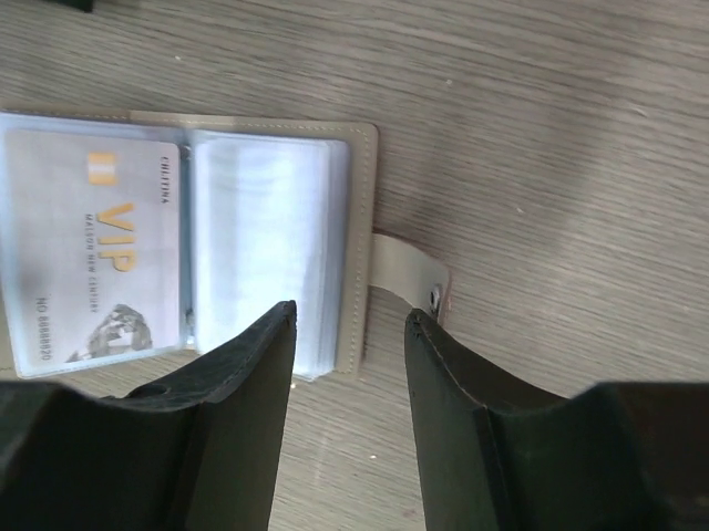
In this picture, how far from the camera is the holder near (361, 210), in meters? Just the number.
0.170
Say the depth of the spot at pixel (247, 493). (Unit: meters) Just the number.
0.087
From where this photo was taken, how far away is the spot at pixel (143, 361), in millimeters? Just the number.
210
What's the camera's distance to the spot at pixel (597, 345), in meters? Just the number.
0.165
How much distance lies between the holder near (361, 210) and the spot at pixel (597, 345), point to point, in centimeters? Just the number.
10.4
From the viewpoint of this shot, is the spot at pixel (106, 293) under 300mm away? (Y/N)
Y
